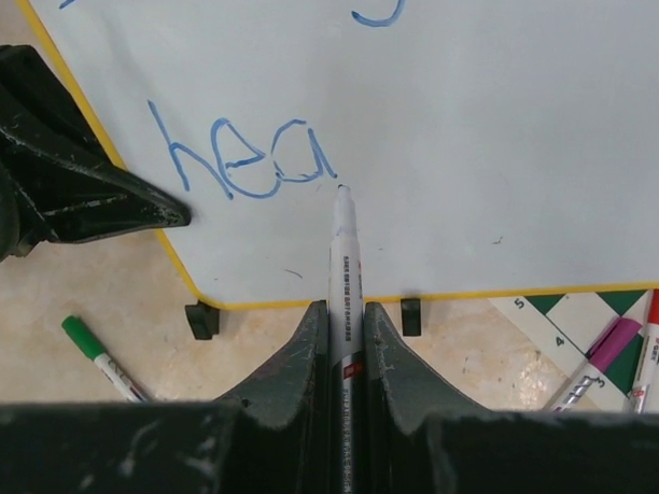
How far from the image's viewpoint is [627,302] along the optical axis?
306 millimetres

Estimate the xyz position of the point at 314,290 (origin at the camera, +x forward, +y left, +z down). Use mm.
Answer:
(327, 10, 30)

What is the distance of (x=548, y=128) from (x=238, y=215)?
0.596 feet

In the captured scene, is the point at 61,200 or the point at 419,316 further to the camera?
the point at 419,316

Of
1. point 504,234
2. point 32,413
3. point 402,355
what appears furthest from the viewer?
point 504,234

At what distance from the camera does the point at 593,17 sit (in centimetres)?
18.7

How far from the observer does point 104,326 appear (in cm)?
38.3

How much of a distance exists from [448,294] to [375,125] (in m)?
0.137

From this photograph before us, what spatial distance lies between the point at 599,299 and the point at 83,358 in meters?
0.393

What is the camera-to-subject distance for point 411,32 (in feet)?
0.667

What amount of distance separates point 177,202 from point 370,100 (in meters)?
0.133

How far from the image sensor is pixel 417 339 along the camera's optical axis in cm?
33.1

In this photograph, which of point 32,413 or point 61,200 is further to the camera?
point 61,200

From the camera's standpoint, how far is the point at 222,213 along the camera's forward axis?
0.291m

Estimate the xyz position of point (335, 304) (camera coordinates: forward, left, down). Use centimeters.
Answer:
(12.6, -0.2, 1.5)

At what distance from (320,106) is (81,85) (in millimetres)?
120

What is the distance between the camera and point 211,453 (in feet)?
0.104

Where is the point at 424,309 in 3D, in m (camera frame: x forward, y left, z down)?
(0.333, -0.069, 0.045)

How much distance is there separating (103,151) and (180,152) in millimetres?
48

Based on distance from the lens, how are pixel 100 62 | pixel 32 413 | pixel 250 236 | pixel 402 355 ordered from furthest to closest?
pixel 250 236 > pixel 100 62 > pixel 402 355 > pixel 32 413

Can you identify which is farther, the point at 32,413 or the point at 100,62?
the point at 100,62

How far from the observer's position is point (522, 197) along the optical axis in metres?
0.254

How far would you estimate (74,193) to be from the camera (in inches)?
10.95
